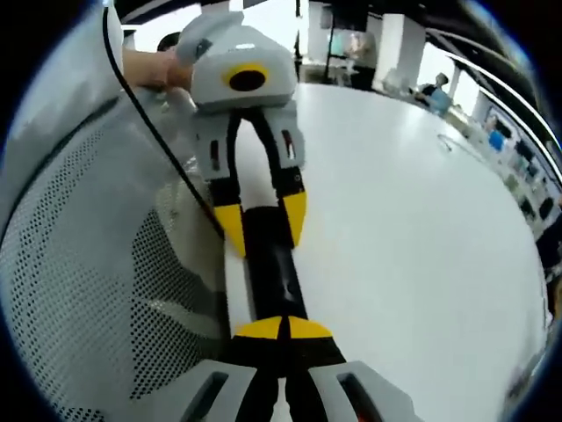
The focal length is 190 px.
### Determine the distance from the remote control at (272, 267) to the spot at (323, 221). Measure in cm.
7.8 centimetres.

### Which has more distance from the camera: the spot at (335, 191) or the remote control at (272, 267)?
The spot at (335, 191).

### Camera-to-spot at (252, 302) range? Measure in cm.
14.3 centimetres.

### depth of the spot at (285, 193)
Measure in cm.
15.0 centimetres.

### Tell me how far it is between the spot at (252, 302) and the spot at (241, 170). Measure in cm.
17.1 centimetres.

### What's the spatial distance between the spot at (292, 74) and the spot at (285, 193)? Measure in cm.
9.5 centimetres.

